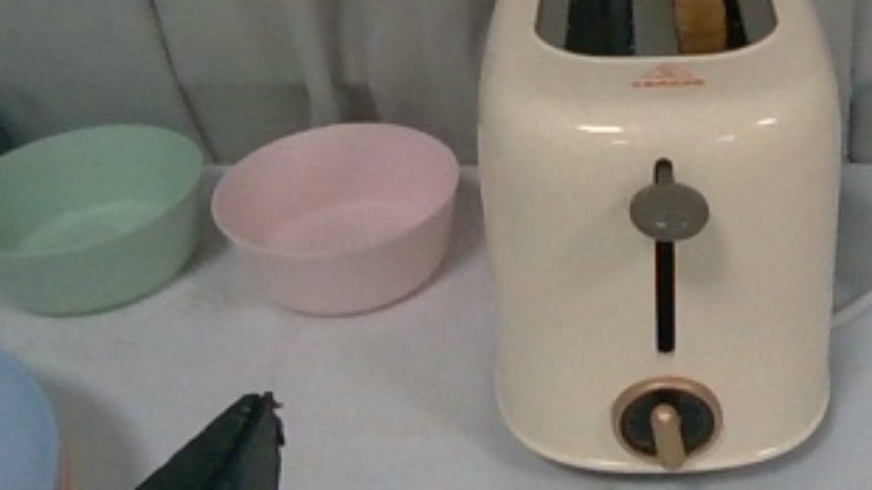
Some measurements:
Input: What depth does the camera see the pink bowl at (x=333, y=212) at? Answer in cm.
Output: Depth: 60 cm.
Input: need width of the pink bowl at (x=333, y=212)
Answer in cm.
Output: 11 cm wide.
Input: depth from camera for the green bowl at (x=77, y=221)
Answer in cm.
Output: Estimated at 59 cm.
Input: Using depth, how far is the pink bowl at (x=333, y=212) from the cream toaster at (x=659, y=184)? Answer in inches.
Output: Somewhere around 11 in.
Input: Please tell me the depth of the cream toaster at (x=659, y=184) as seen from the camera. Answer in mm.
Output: Roughly 356 mm.
